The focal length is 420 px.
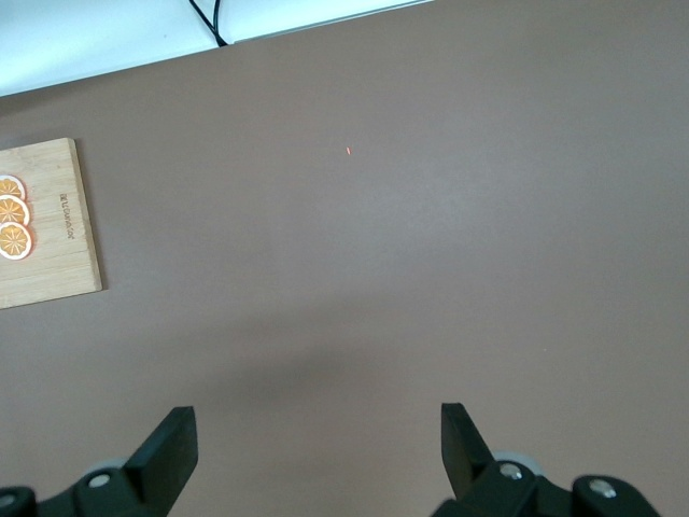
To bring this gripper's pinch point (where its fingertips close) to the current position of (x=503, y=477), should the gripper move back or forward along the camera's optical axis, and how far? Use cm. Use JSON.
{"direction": "back", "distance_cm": 6.2}

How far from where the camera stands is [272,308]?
2.082ft

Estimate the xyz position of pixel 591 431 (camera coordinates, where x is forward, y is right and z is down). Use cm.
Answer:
(61.4, 36.3, 25.5)

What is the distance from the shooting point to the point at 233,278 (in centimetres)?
63.7

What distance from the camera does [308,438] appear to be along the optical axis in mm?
639

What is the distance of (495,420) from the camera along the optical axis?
2.038ft

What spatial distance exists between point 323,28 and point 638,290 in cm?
60.4

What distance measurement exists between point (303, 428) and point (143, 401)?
0.256 metres

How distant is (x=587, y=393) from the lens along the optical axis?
612 millimetres

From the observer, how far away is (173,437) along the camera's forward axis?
0.130 m

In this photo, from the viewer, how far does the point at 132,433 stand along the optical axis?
654 mm

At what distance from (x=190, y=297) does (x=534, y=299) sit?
20.46 inches

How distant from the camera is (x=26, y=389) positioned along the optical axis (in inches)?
26.04

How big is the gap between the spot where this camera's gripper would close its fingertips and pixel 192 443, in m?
0.048

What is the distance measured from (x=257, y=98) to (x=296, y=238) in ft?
0.718

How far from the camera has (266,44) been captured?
2.041 feet

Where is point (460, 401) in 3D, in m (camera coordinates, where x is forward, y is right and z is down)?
(0.623, 0.170, 0.212)

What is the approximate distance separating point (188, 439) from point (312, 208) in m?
0.502

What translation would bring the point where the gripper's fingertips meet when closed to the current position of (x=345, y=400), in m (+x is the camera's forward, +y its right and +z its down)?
(0.469, 0.007, 0.153)

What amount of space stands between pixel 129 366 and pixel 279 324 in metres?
0.249

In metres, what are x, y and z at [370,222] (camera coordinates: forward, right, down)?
(0.622, 0.035, -0.056)

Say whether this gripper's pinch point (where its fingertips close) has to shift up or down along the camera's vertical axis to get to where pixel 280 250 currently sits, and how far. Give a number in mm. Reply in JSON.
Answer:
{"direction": "up", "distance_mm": 75}
